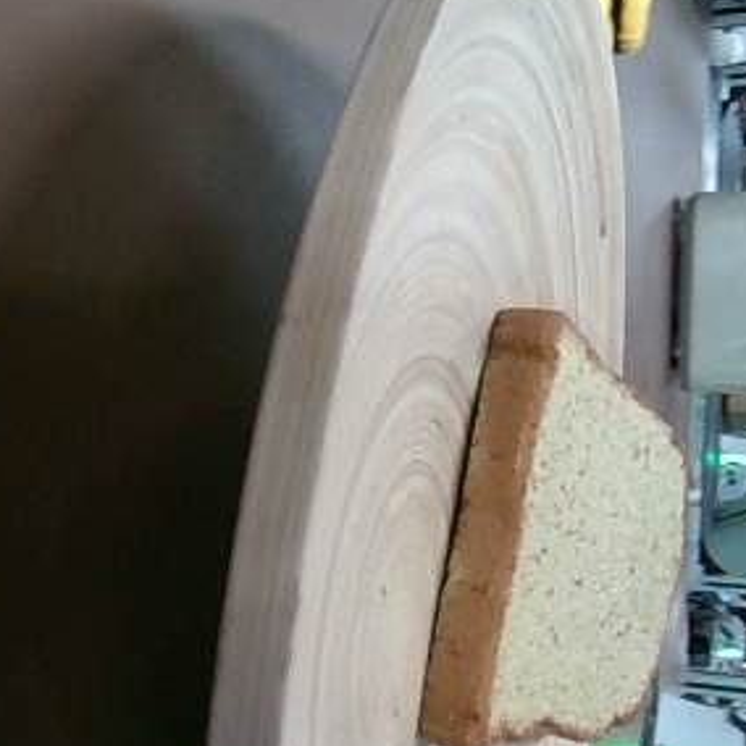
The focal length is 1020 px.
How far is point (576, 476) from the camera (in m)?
0.272
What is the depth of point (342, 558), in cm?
19.1
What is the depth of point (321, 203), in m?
0.113
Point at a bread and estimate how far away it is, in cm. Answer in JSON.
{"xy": [573, 497], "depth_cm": 27.2}
